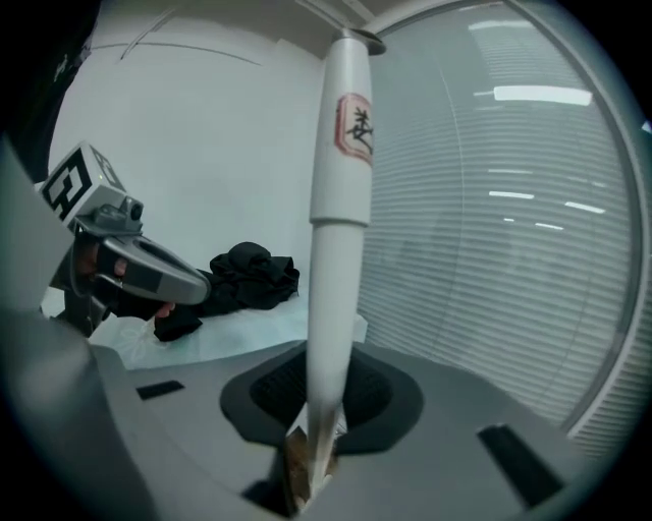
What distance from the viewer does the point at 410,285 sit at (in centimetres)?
41.0

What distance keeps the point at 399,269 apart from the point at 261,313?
0.42 m

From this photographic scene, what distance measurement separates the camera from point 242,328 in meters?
0.31

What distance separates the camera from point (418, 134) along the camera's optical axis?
0.35 metres

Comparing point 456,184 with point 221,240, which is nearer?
point 456,184

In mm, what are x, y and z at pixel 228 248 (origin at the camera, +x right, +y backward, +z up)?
(-478, -672, 61)

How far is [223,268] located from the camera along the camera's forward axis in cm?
50.2

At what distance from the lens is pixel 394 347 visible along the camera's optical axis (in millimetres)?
433

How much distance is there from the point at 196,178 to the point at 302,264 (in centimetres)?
67.5

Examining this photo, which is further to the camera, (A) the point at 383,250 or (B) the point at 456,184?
(A) the point at 383,250

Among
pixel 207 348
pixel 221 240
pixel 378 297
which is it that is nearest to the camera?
pixel 207 348

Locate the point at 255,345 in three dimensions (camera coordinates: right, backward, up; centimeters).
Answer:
(-14.4, -26.9, -16.9)

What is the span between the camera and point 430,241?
0.36 m

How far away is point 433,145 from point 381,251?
1.195 ft

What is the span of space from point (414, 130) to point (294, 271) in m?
0.67

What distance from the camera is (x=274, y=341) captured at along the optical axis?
0.29 metres

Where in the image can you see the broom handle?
(335, 254)

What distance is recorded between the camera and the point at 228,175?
60.3 centimetres
